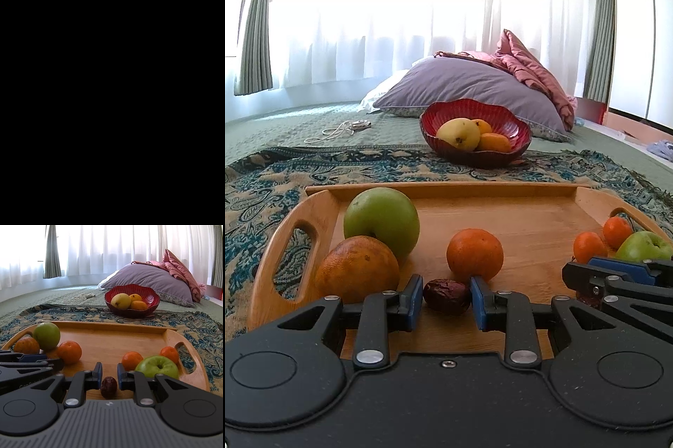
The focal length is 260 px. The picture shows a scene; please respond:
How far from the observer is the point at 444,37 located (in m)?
1.231

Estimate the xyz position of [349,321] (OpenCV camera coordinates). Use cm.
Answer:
(-3.9, 3.8, 9.1)

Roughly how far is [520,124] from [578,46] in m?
1.457

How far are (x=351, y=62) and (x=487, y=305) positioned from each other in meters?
1.596

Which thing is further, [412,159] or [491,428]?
[412,159]

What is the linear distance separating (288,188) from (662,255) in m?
0.412

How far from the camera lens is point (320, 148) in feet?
1.480

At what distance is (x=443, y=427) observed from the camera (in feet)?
0.130

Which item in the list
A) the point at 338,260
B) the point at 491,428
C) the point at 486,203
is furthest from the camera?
the point at 486,203

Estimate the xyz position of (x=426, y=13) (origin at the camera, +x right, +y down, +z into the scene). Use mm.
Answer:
(-131, -1196, 1136)

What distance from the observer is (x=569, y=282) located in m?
0.163

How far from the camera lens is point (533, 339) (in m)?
0.069

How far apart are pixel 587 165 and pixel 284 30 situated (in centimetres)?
171.5

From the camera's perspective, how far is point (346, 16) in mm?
1067

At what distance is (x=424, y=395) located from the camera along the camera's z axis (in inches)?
1.91

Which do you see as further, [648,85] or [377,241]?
[648,85]

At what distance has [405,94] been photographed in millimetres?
833

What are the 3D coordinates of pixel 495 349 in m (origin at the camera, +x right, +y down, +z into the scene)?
(0.028, 0.075, 0.143)

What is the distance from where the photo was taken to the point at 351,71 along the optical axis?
1264 millimetres

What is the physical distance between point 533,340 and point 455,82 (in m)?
0.907

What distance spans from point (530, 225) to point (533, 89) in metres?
0.785

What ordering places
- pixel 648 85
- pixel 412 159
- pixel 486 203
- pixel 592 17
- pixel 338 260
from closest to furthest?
pixel 338 260 < pixel 486 203 < pixel 412 159 < pixel 648 85 < pixel 592 17

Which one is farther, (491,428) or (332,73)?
(332,73)
